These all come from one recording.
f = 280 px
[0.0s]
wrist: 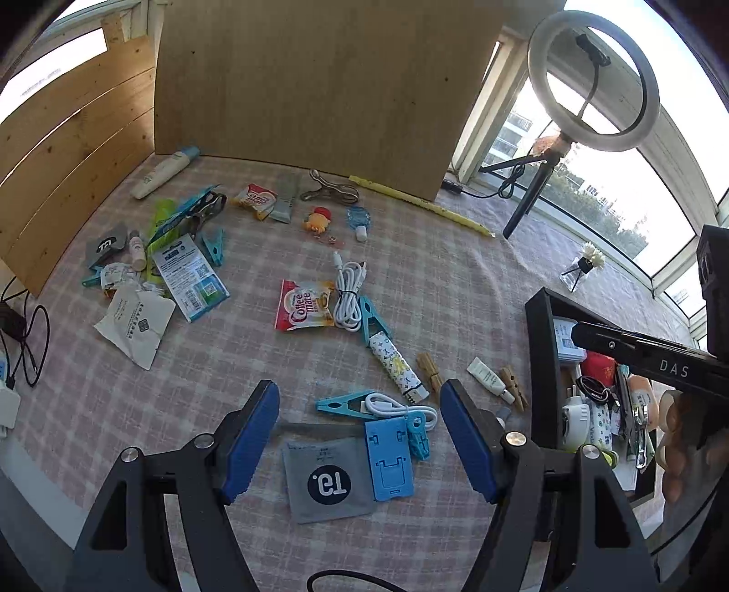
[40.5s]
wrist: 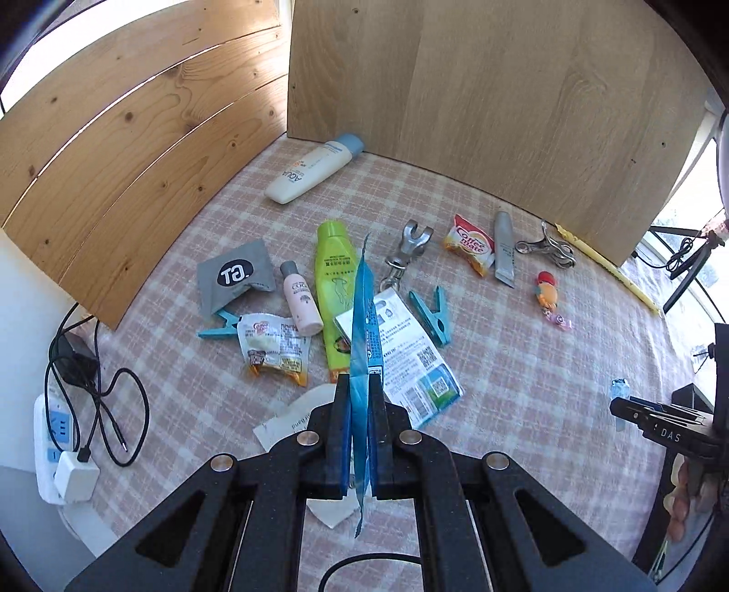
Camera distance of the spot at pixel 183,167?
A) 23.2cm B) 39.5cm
A
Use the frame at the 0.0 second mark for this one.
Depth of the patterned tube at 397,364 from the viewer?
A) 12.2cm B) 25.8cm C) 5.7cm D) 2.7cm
B
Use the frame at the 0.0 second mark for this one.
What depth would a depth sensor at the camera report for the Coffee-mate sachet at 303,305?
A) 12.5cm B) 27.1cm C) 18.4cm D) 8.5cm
B
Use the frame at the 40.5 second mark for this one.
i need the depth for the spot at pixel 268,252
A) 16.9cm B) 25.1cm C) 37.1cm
B
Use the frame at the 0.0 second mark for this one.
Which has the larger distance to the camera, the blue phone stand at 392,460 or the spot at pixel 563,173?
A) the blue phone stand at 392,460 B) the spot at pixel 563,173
B
